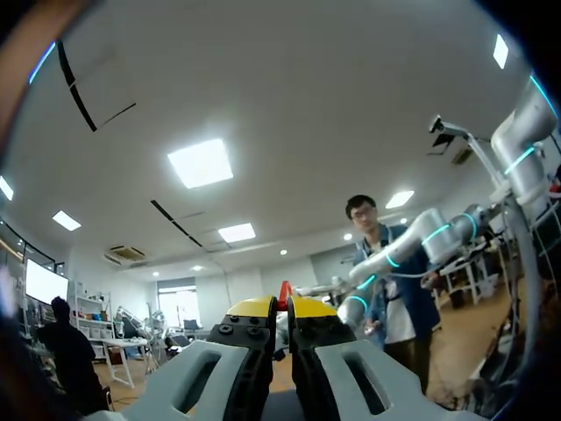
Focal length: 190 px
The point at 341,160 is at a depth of 91 in.
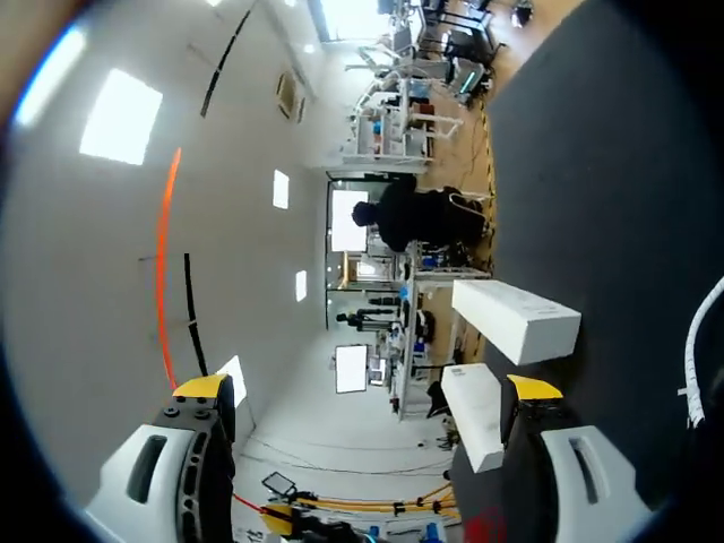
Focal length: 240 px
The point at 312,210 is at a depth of 212 in.
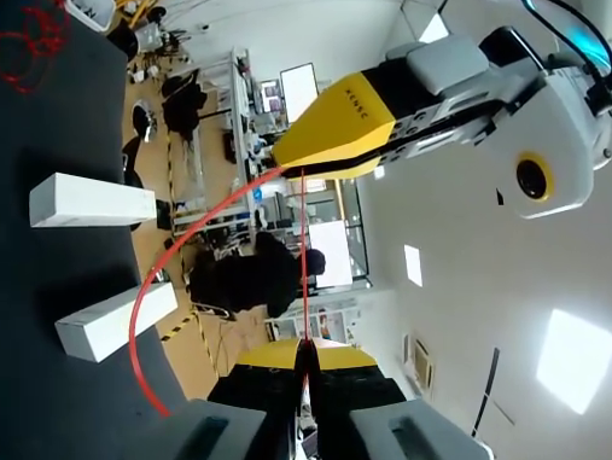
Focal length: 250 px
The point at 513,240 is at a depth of 56 in.
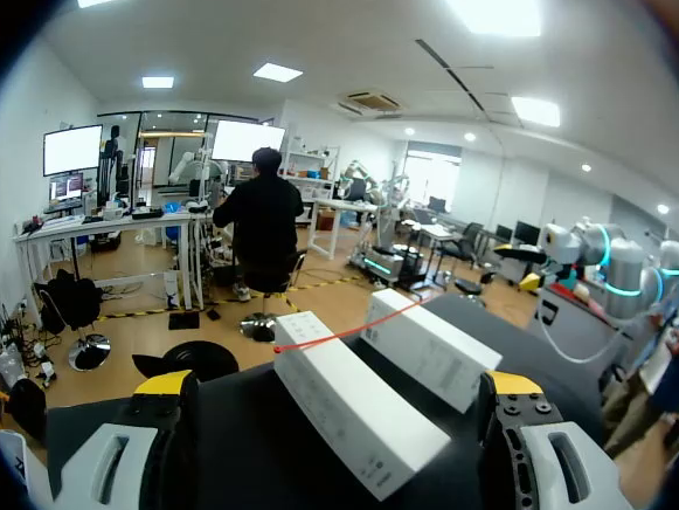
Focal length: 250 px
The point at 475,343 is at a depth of 14 in.
